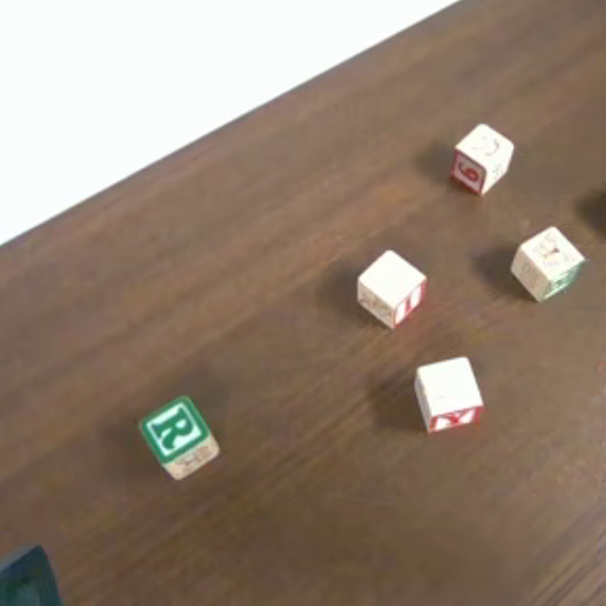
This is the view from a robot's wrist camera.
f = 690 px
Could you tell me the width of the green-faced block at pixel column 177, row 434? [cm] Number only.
3.1
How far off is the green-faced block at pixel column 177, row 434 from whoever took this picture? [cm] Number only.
37.1
